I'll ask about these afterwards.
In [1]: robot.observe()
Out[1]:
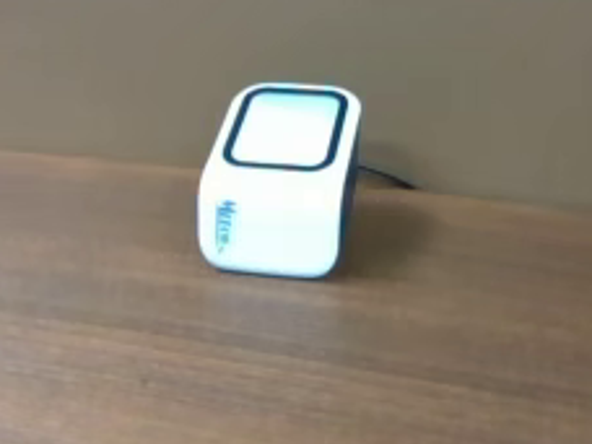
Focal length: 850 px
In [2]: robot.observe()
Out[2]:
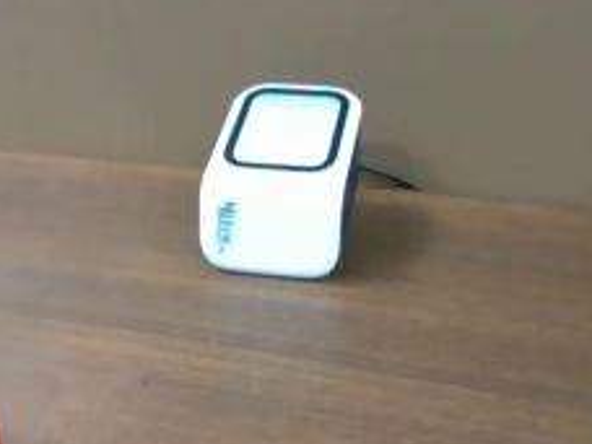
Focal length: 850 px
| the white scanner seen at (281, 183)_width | 92 mm |
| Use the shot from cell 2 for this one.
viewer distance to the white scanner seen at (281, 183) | 513 mm |
